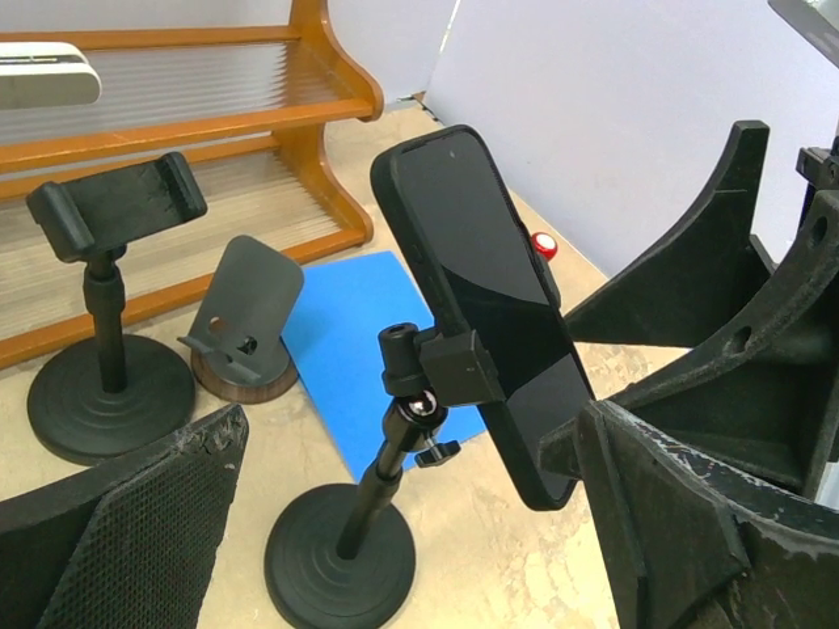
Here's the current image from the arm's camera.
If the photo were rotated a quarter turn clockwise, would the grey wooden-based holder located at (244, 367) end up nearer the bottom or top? Top.
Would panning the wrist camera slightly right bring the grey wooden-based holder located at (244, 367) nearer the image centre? No.
